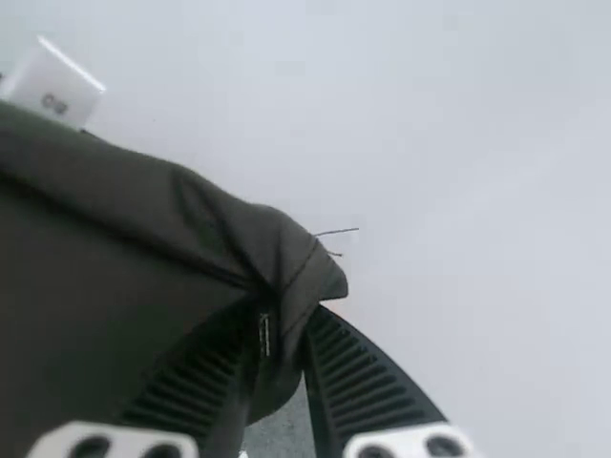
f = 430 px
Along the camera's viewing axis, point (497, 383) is 24.7 in out.
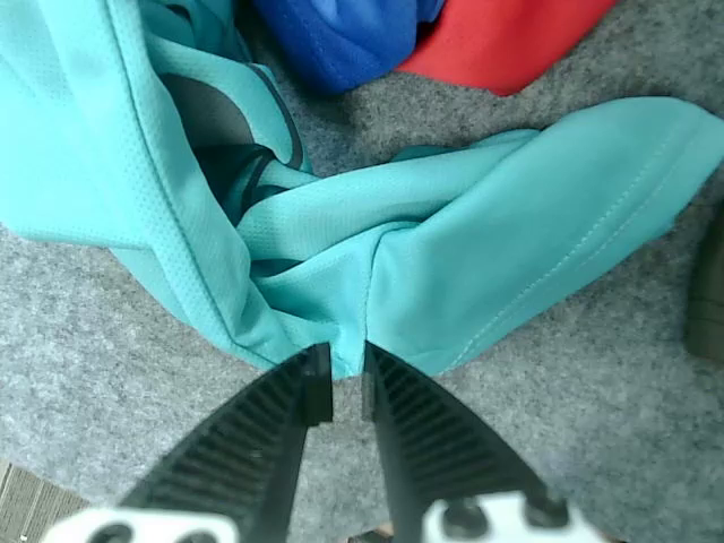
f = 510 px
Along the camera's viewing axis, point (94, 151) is 5.0 in out.
